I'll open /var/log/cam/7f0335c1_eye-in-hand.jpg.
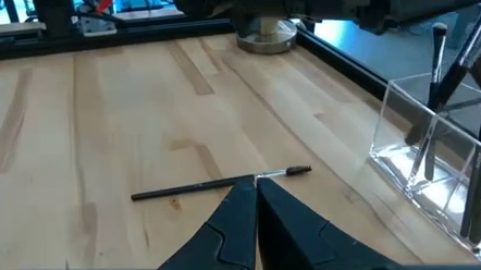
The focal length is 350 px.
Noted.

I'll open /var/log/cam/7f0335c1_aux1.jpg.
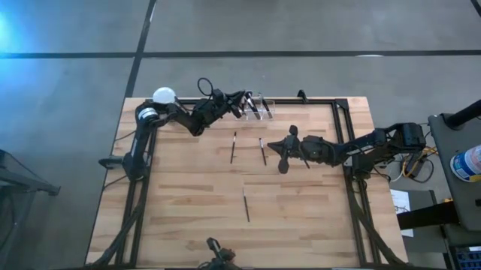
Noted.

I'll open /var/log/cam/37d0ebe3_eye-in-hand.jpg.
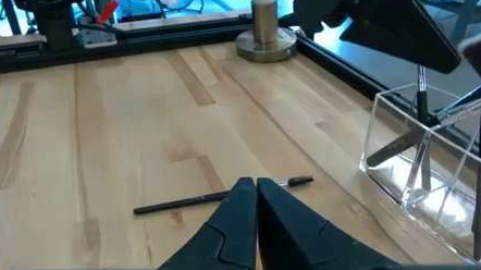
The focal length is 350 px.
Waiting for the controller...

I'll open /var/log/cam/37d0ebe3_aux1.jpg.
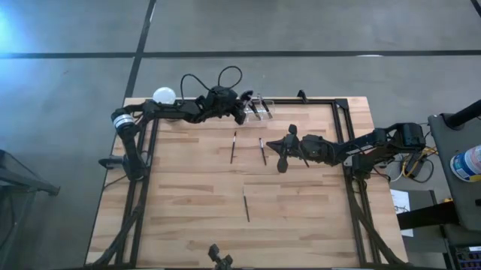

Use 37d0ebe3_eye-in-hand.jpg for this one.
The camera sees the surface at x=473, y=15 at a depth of 117.5 inches.
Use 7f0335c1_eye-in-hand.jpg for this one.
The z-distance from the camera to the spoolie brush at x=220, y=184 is 11.9 inches.
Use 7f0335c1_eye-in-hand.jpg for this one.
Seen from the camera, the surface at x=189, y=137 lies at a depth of 14.2 inches.
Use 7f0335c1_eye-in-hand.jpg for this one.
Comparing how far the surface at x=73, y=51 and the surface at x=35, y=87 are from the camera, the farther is the surface at x=73, y=51.
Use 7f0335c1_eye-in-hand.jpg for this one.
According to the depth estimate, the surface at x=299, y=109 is 16.3 inches from the camera.
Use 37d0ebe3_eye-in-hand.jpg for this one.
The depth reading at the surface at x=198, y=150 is 14.2 inches.
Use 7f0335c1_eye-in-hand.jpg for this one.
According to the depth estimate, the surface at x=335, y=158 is 13.5 inches from the camera.
